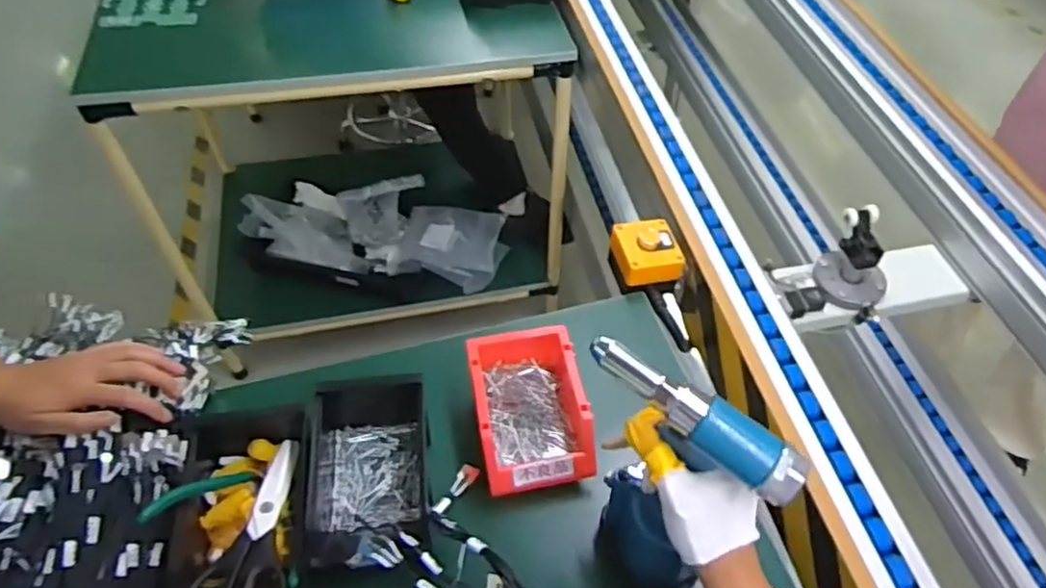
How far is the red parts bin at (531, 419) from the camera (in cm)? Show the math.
Edges: (521, 330), (545, 488)
Actual span ≈ 16.9 cm
Apparent span = √((545 - 521)² + (488 - 330)²) = 160 px
Focal length ≈ 680 px
Distance = focal length × actual span / apparent span = 680 × 16.9 / 160 = 71.8 cm
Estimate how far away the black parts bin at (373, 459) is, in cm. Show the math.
Edges: (367, 378), (367, 566)
Actual span ≈ 18.5 cm
Apparent span = 566 - 378 = 188 px
Distance = focal length × actual span / apparent span = 680 × 18.5 / 188 = 66.9 cm
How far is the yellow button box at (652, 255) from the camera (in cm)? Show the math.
Edges: (608, 256), (685, 256)
Actual span ≈ 9.9 cm
Apparent span = 685 - 608 = 77 px
Distance = focal length × actual span / apparent span = 680 × 9.9 / 77 = 87.4 cm
